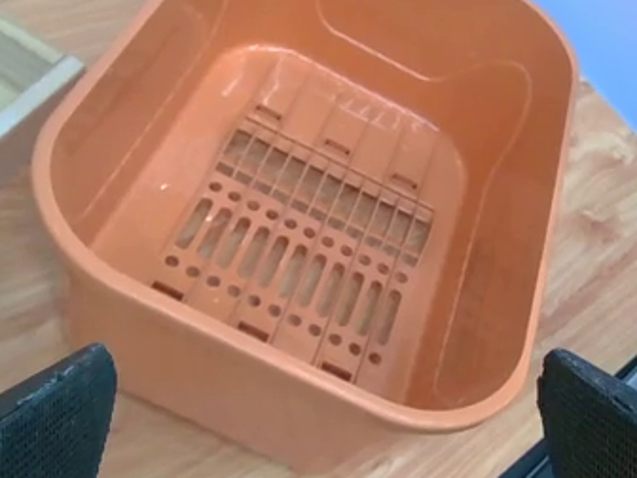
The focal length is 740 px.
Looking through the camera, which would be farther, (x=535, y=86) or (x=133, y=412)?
(x=535, y=86)

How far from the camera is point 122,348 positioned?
15.67 inches

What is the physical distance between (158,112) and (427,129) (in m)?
0.254

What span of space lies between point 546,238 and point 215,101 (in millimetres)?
301

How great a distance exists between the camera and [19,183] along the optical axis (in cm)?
53.5

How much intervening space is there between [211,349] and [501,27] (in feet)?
1.238

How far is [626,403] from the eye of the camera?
0.110 metres

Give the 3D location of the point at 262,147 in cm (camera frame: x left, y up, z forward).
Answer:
(4.5, 7.4, 60.2)

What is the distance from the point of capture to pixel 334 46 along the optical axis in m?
0.649

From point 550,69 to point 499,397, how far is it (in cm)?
29.8

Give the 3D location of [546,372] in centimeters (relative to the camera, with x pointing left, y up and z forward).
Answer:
(-4.5, -2.6, 14.3)

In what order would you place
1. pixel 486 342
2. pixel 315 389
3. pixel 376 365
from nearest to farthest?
pixel 315 389, pixel 486 342, pixel 376 365

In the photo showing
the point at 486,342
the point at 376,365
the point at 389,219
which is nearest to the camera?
the point at 486,342

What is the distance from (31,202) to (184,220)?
0.357 feet

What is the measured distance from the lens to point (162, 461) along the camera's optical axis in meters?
0.461

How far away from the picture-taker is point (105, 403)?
143 mm

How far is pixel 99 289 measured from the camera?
33.6cm

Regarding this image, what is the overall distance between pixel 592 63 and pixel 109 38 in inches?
22.80

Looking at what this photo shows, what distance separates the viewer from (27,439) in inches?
4.17

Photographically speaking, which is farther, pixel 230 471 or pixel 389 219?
pixel 389 219

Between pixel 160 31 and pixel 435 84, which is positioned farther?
pixel 435 84

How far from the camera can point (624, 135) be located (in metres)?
0.810

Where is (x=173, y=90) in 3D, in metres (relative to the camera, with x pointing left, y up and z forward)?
(0.105, 0.108, 0.545)
